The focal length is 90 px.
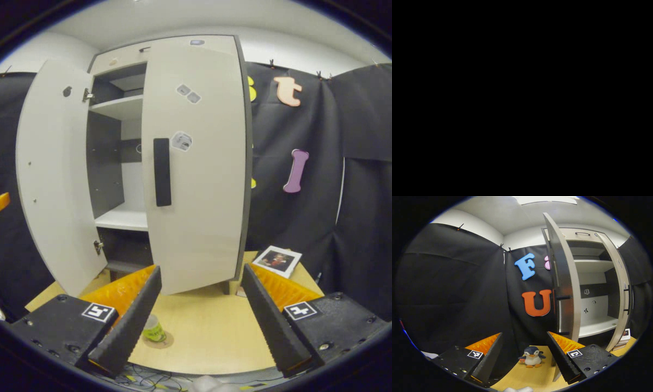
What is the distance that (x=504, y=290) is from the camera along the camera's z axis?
98.1 cm

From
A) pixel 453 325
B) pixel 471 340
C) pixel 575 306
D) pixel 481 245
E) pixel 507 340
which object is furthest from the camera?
pixel 507 340

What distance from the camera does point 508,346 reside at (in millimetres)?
853

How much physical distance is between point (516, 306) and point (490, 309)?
1.099 ft

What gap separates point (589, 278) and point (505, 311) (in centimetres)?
91.4

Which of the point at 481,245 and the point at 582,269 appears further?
the point at 481,245

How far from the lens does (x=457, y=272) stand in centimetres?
51.3

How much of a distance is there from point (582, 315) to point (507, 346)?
2.915ft

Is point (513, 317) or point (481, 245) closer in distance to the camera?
point (481, 245)

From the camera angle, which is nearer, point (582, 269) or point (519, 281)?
point (582, 269)

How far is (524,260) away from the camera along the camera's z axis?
3.380ft

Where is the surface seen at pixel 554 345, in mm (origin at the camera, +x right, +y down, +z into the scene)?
(46, 83, 98)

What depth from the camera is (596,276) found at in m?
0.513

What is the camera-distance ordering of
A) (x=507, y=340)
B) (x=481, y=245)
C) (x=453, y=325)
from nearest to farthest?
(x=453, y=325) < (x=481, y=245) < (x=507, y=340)

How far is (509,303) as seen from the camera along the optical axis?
1030 mm

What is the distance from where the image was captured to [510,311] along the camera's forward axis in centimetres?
103.2

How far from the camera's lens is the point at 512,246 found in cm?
155.1

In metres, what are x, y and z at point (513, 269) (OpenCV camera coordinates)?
(-0.116, -0.349, 1.056)

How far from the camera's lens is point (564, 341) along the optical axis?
0.330ft

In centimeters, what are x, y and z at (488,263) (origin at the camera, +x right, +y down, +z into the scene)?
(-35.4, -36.2, 80.0)

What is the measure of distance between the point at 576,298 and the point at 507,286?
0.955m

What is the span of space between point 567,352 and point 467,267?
2.623 feet

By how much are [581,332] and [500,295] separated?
0.833 m
